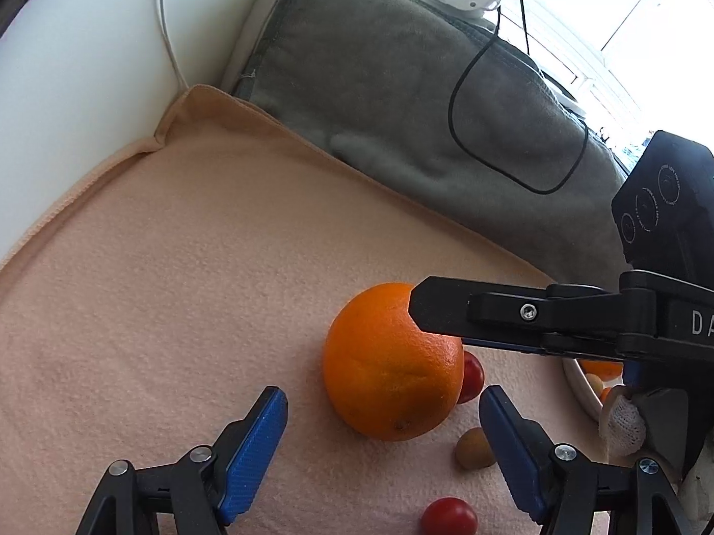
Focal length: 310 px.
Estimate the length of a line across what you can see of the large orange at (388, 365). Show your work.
True span ≈ 6.1 cm
Endpoints: (340, 311), (440, 422)
Span in the image = √((440 − 340)² + (422 − 311)²) = 149 px
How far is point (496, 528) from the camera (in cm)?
13.0
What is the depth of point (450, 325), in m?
0.093
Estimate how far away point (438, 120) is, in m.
0.246
